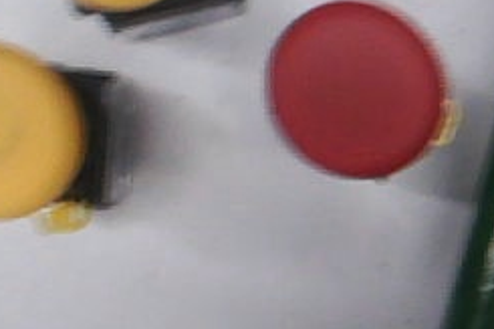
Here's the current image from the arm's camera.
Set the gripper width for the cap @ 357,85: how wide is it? 3.6 cm
